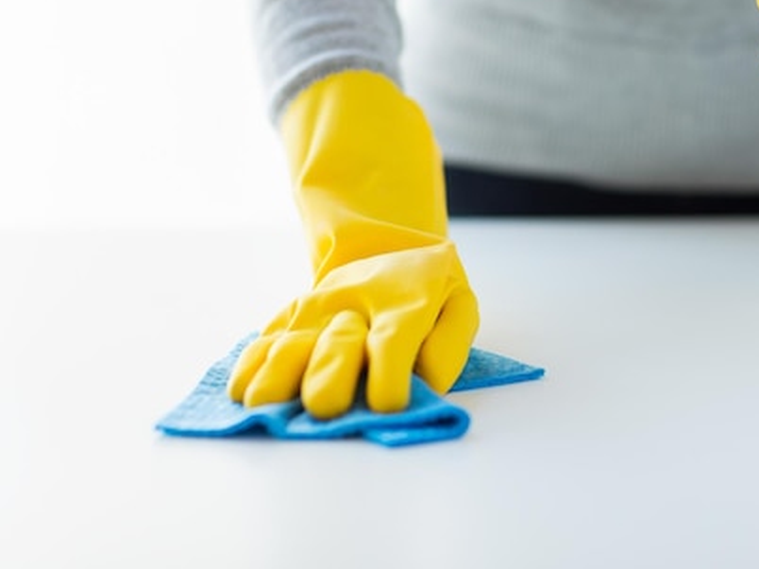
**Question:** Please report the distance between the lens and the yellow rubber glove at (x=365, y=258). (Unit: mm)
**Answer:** ~1164 mm

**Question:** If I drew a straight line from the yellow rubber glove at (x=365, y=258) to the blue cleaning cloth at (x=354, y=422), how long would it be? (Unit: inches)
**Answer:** ~7.8 in

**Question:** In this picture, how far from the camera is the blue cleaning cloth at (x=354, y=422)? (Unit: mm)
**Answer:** ~978 mm

